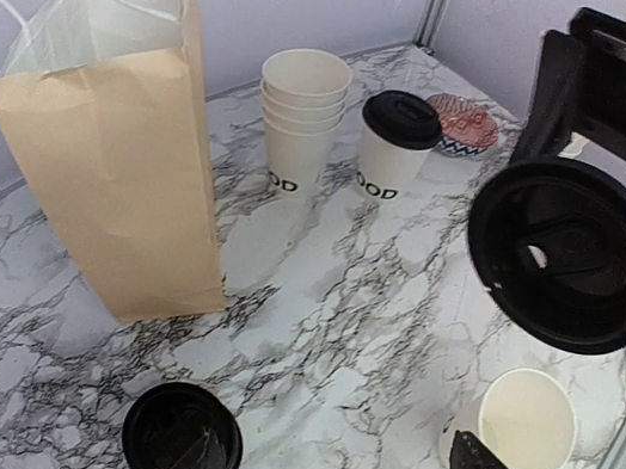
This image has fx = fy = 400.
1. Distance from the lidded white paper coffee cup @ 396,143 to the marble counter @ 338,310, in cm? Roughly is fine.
18 centimeters
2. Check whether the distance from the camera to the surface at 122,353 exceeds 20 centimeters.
Yes
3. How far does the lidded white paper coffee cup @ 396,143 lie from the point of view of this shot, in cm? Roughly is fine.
39 centimeters
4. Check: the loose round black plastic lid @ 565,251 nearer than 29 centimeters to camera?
Yes
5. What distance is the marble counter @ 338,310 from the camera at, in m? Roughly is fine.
0.40 meters
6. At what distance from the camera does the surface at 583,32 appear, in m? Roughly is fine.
0.14 meters
